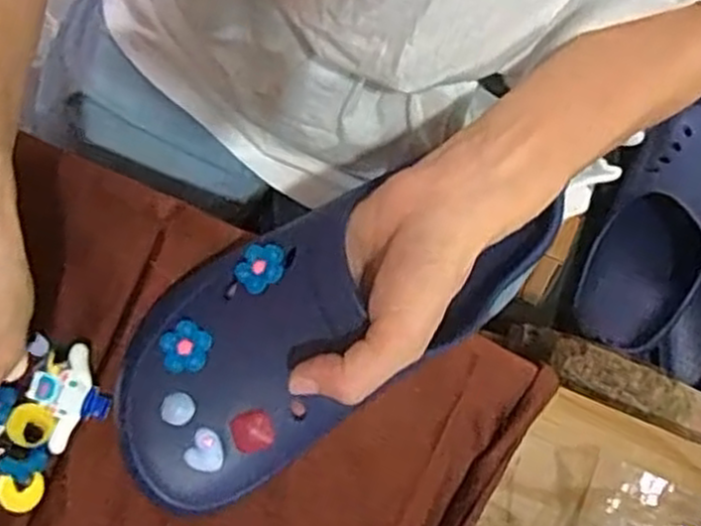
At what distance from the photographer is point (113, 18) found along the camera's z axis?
0.553 m

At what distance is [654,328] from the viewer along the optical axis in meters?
0.689

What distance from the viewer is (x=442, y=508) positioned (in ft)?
1.390

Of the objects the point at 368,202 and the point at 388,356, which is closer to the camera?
the point at 388,356

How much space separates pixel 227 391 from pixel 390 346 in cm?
9.4

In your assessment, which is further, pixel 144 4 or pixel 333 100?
pixel 144 4

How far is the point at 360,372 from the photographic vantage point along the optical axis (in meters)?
0.311

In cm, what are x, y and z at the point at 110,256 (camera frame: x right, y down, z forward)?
(-13.7, -0.4, 42.9)

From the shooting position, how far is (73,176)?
432mm

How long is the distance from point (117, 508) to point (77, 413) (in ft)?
0.180

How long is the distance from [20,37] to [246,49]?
151mm

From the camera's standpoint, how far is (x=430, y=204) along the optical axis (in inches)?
12.97

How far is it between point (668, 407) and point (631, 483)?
0.071m

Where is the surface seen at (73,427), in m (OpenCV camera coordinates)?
(-0.151, 0.089, 0.412)

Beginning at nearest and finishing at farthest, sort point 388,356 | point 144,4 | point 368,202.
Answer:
1. point 388,356
2. point 368,202
3. point 144,4

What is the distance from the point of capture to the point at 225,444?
14.25 inches

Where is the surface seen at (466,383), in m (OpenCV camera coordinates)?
(0.064, 0.067, 0.433)

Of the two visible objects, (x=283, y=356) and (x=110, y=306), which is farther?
(x=110, y=306)

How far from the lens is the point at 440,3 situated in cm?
29.8

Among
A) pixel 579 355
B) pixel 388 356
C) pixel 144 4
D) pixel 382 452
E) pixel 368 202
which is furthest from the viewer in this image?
pixel 144 4

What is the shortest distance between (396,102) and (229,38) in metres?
0.114

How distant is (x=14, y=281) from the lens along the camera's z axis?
1.083 feet

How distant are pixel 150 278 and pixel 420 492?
19.0 cm
